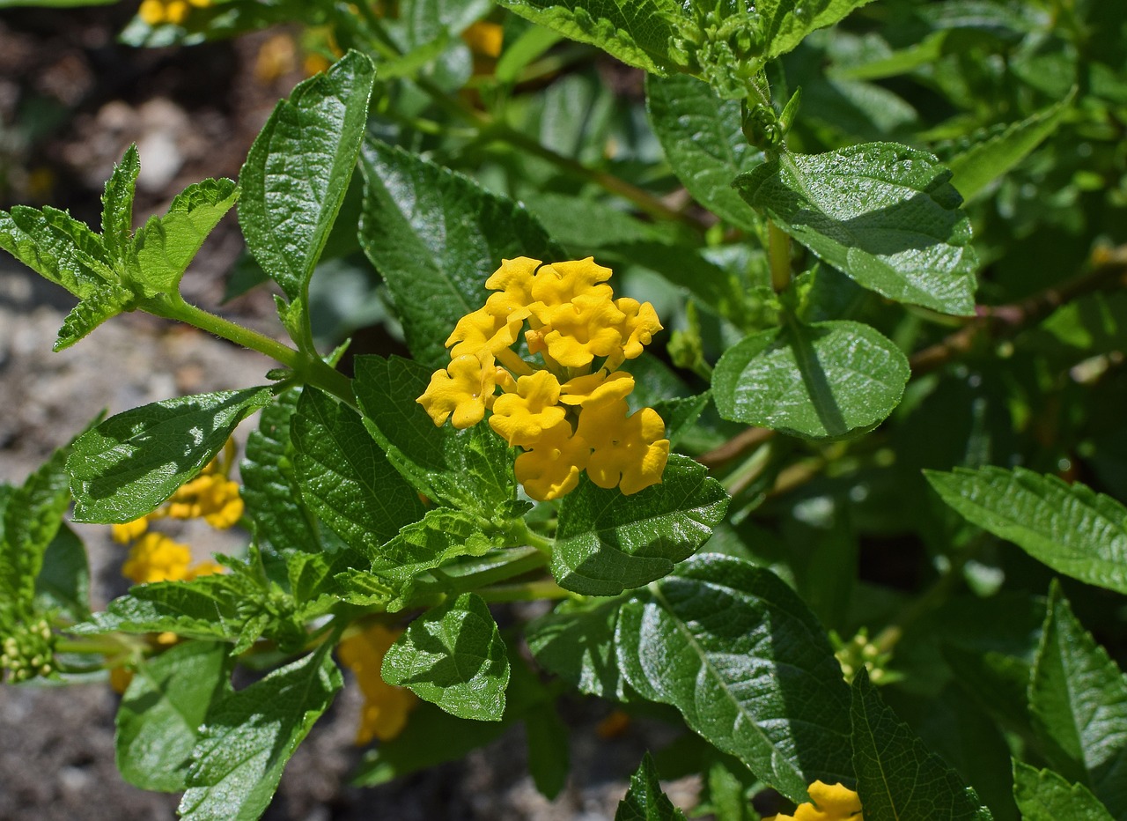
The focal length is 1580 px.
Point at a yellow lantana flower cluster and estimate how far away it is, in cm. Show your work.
Pixel: (566, 381)
Opposite edges: (489, 277), (629, 494)
Apparent size = sqrt((629 - 489)^2 + (494 - 277)^2) = 258 px
Real size: about 3.9 cm
Distance from the camera = focal length * real size / apparent size = 1580 * 3.9 / 258 = 23.9 cm
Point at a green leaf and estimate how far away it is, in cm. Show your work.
Pixel: (305, 170)
Opposite edges: (268, 272), (349, 51)
Apparent size = sqrt((349 - 268)^2 + (272 - 51)^2) = 235 px
Real size: about 4.0 cm
Distance from the camera = focal length * real size / apparent size = 1580 * 4.0 / 235 = 26.9 cm
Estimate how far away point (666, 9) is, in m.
0.245
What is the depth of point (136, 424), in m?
0.257
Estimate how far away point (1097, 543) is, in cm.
28.5
